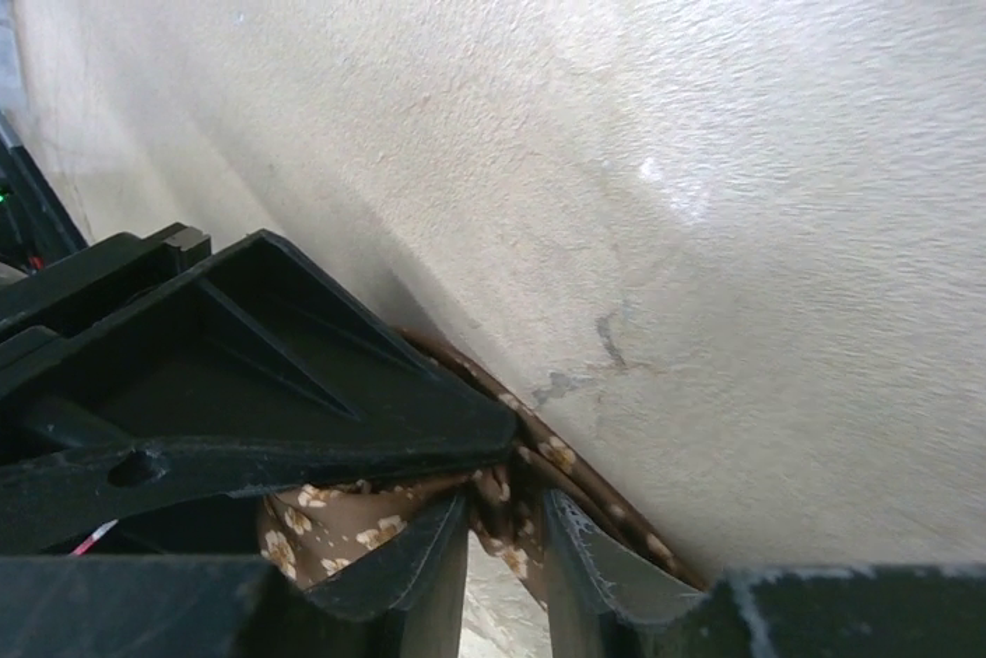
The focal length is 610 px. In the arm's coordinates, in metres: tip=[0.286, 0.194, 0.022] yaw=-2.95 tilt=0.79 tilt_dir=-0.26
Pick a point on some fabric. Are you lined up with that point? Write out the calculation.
Fabric: at (323, 525)
Spot straight below the gripper: (527, 475)
Offset right in the picture ≈ -0.025 m
Offset up in the picture ≈ -0.002 m
Picture right, in the arm's axes = (cos(yaw), sin(yaw)) = (cos(-2.95), sin(-2.95)) = (-0.982, -0.190)
Picture up, in the arm's axes = (-sin(yaw), cos(yaw)) = (0.190, -0.982)
Move = offset right · picture right + offset up · picture up = -0.025 · (-0.982, -0.190) + (-0.002) · (0.190, -0.982) = (0.024, 0.007) m
New position = tip + move = (0.286, 0.194) + (0.024, 0.007) = (0.310, 0.201) m
Length of the move = √(0.024² + 0.007²) = 0.025 m
Lined up (within 0.02 m)? 0.025 ≥ 0.02, so no
